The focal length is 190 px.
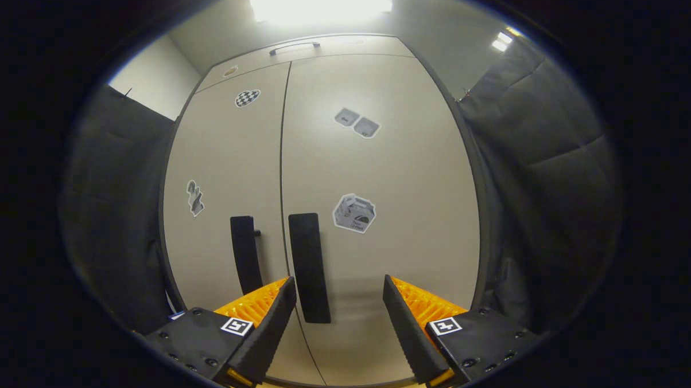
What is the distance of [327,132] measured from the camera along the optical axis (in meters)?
0.269

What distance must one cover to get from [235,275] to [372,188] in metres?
0.264

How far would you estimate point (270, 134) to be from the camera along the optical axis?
0.911 feet

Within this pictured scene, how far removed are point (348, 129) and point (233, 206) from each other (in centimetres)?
22.5

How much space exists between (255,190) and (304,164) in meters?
0.087

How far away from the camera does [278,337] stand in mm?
79

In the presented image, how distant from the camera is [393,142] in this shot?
0.870ft

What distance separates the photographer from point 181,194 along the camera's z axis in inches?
9.65

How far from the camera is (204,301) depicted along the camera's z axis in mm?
209

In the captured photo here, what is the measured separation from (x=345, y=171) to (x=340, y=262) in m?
0.140

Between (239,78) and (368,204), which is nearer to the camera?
(368,204)

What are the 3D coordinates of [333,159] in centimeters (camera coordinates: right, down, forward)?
(-1.7, -5.6, 26.0)

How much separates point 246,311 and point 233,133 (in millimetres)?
322

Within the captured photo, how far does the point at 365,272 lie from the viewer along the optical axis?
22.4 centimetres

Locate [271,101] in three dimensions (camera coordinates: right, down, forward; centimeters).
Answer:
(-13.9, -20.5, 29.3)

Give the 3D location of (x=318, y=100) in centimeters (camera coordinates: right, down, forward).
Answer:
(-4.6, -18.8, 28.6)

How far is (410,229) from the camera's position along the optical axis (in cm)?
23.8

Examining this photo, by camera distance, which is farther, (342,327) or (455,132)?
(455,132)

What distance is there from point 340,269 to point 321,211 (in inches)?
3.58

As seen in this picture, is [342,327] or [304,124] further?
[304,124]

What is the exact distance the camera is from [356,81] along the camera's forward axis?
0.295m
